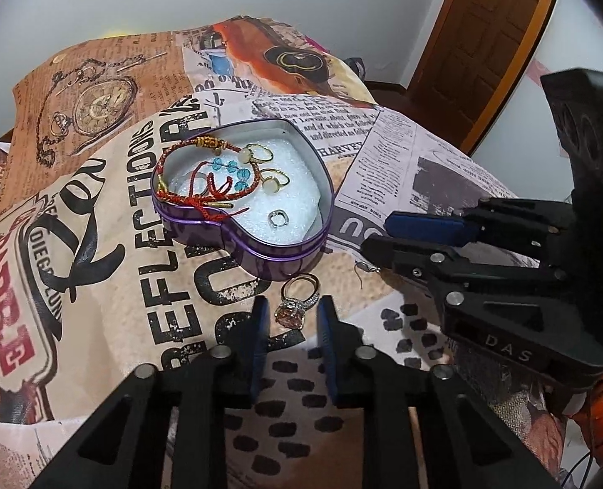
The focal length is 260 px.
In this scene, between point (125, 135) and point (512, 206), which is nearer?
point (512, 206)

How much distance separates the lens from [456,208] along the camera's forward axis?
7.28 inches

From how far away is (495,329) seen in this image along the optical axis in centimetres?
6.3

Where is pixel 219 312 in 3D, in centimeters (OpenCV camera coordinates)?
(-3.9, 3.3, 11.5)

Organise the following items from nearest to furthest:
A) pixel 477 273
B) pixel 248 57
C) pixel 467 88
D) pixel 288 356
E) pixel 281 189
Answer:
pixel 477 273
pixel 288 356
pixel 281 189
pixel 248 57
pixel 467 88

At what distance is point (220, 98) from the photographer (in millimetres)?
278

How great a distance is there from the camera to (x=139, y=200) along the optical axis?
13.8 cm

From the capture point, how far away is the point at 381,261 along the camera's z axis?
0.14 meters

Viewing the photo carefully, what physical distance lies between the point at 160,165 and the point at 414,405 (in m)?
0.15

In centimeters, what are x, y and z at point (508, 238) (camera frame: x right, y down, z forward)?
(12.0, -0.3, 11.2)

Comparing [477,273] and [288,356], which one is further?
[288,356]

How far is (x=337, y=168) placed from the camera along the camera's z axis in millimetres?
189

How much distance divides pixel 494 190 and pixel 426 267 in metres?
0.19

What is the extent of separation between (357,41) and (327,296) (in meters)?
1.85

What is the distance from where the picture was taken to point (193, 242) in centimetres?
13.2

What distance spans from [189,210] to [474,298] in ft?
0.42

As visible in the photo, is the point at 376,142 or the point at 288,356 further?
the point at 376,142

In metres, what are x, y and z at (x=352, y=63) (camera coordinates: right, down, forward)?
(0.311, -1.066, 1.215)

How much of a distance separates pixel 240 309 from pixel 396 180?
15.5 cm

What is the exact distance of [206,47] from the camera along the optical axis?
1.478 feet

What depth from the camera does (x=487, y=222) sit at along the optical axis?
0.12 meters

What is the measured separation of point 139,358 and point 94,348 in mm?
32

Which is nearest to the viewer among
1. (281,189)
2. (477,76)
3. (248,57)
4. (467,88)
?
(281,189)
